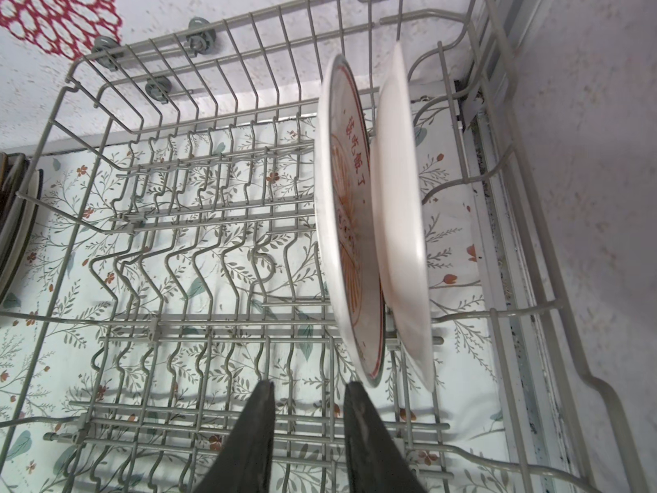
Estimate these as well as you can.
Input: What distance is pixel <620, 97> from the camera at? Reply in plain English.
Output: The camera is 18 centimeters from pixel <620, 97>.
Input: What distance is pixel <493, 454> from the camera at? Reply in plain English.
Output: The camera is 21 centimeters from pixel <493, 454>.
Input: What distance is pixel <33, 330> from the camera at? Reply in plain English.
Output: The camera is 30 centimeters from pixel <33, 330>.
Input: What distance is pixel <584, 256> from the camera at? Reply in plain English.
Output: The camera is 22 centimeters from pixel <584, 256>.
Input: What distance is pixel <87, 463> from the camera at? Reply in plain English.
Output: The camera is 25 centimeters from pixel <87, 463>.
Input: What distance is pixel <596, 255> from the camera at? Reply in plain English.
Output: The camera is 21 centimeters from pixel <596, 255>.
Input: Estimate how far pixel <493, 454> lies from pixel <584, 256> in the physical scene. Reply in plain English.
Output: 15 centimeters
Input: Tell me the distance from the viewpoint to pixel <414, 287>. Reply in plain English.
Output: The camera is 10 centimeters from pixel <414, 287>.
